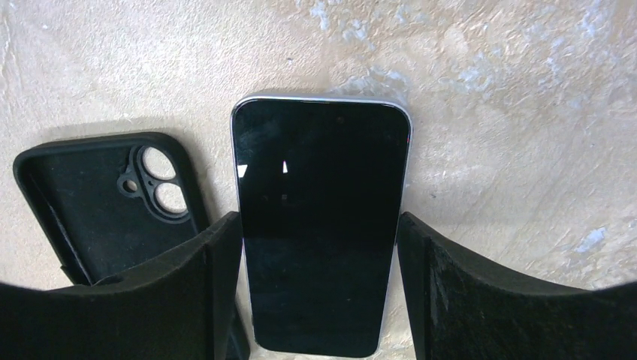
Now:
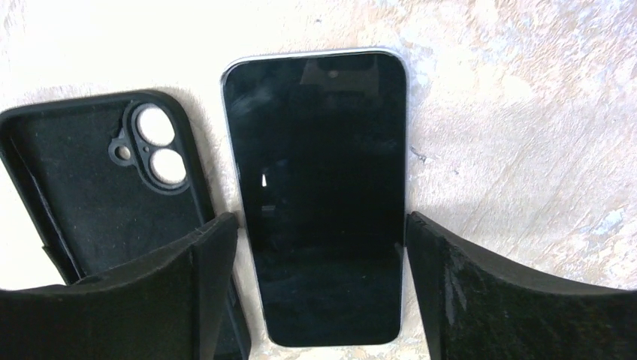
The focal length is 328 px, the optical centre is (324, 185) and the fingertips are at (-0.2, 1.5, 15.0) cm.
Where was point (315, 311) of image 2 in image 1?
[302, 323]
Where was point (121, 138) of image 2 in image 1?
[128, 173]
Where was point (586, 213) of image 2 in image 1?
[566, 232]
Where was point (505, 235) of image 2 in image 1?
[485, 253]
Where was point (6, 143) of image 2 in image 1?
[25, 178]
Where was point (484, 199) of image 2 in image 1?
[462, 220]
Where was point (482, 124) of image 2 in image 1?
[457, 151]
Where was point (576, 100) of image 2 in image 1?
[552, 126]
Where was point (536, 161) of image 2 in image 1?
[514, 184]
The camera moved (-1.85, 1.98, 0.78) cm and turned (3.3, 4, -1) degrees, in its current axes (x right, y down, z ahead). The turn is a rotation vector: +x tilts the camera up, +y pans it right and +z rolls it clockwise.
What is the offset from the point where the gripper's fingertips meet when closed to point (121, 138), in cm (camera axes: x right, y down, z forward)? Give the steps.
Match in image 1: (128, 173)
Lens distortion: small
Without the rotation = (128, 173) rotated by (-3.3, -4, 1) degrees = (96, 188)
Parallax in y = 188 - 138 = 50 px
Pixels from centre = 188 - 185 = 3 px
Depth = (focal length * move down - pixels from centre * move ahead) / parallax = (328 * 1.98 - 3 * 0.78) / 50 = (649.44 - 2.34) / 50 = 647.1 / 50 = 12.9 cm
Right of the camera = (x - centre x) * depth / focal length = (121 - 324) * 12.9 / 328 = -8.0 cm
Down from the camera = (y - centre y) * depth / focal length = (138 - 185) * 12.9 / 328 = -1.8 cm
Offset = (right, down, depth) - fingertips = (-8.0, -1.8, 12.9) - (-0.2, 1.5, 15.0) = (-7.8, -3.3, -2.1) cm
Between the fingers? no
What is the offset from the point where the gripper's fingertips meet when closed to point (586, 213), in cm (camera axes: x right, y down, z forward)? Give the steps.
Match in image 1: (566, 232)
Lens distortion: small
Without the rotation = (566, 232) rotated by (-3.3, -4, 1) degrees = (534, 253)
Parallax in x = 534 - 586 = -52 px
Pixels from centre = 534 - 324 = 210 px
Depth = (focal length * move right - pixels from centre * move ahead) / parallax = (328 * (-1.85) - 210 * 0.78) / (-52) = (-606.8 - 163.8) / (-52) = -770.6 / (-52) = 14.8 cm
Right of the camera ≈ 12.0 cm
Down from the camera ≈ 1.3 cm
Offset = (right, down, depth) - fingertips = (12.0, 1.3, 14.8) - (-0.2, 1.5, 15.0) = (12.2, -0.2, -0.2) cm
Between the fingers? no
